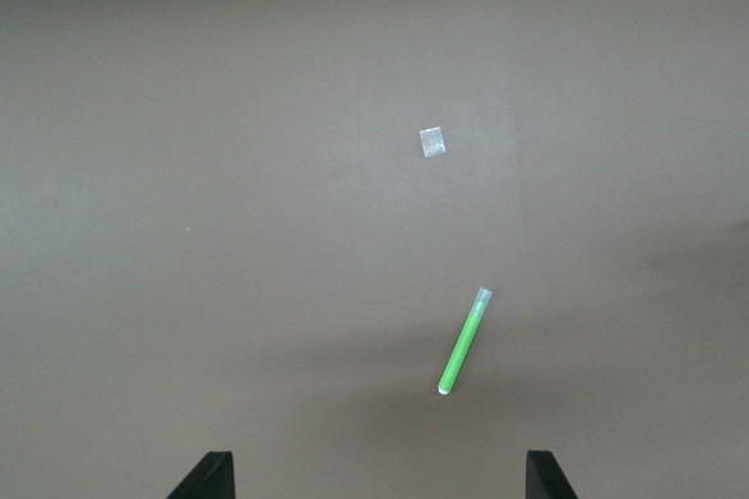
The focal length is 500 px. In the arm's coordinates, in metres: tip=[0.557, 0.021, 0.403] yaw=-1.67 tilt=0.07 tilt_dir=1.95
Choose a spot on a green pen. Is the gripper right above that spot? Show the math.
Green pen: at (472, 323)
Where the gripper would land: (427, 285)
Offset right in the image ≈ 0.053 m
Offset up in the image ≈ -0.044 m
Image right, in the arm's axes = (cos(yaw), sin(yaw)) = (cos(-1.67), sin(-1.67)) = (-0.099, -0.995)
Image up, in the arm's axes = (-sin(yaw), cos(yaw)) = (0.995, -0.099)
Move = offset right · image right + offset up · image up = 0.053 · (-0.099, -0.995) + (-0.044) · (0.995, -0.099) = (-0.049, -0.048) m
Goal = tip + move = (0.557, 0.021) + (-0.049, -0.048) = (0.508, -0.027) m
Distance to move = √((-0.049)² + (-0.048)²) = 0.069 m
Lined up (within 0.02 m)? 0.069 ≥ 0.02, so no
